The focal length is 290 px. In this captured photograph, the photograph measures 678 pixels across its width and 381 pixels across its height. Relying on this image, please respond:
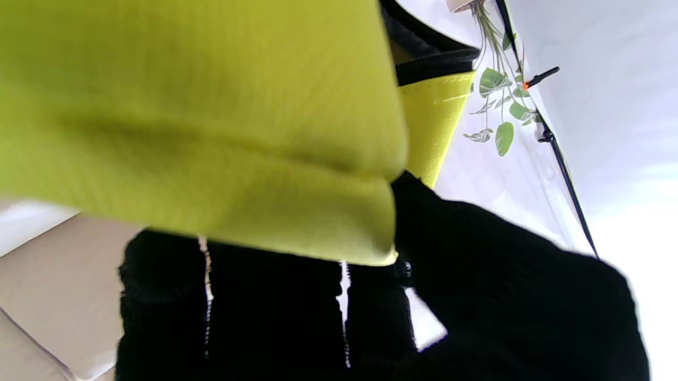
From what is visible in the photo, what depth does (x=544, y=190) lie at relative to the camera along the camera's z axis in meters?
0.823

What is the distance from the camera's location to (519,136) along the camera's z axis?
31.59 inches

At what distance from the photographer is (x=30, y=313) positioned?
0.388 meters

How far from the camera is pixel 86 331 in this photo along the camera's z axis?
39.7 cm

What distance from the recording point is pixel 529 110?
2.669 ft

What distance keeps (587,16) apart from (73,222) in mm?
1180

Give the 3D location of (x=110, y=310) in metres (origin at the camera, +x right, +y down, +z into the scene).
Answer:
(-0.311, 0.175, 0.413)

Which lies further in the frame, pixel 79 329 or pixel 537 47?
pixel 537 47

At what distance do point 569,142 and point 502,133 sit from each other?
26.1 cm

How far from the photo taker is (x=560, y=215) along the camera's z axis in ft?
2.739

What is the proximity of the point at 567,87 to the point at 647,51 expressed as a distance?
0.542 feet

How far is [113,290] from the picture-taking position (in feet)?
1.384

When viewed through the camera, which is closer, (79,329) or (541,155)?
(79,329)

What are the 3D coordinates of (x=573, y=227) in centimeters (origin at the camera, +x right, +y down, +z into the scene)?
(73.1, 11.1, 84.8)

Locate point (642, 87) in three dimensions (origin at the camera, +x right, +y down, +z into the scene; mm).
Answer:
(789, -256, 706)

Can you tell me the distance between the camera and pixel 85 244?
16.87 inches

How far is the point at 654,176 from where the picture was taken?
765 millimetres

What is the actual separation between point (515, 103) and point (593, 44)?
8.73 inches

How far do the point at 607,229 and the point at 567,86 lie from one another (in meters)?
0.473

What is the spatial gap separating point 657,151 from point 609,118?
137 millimetres

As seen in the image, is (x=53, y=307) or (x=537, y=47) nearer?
(x=53, y=307)
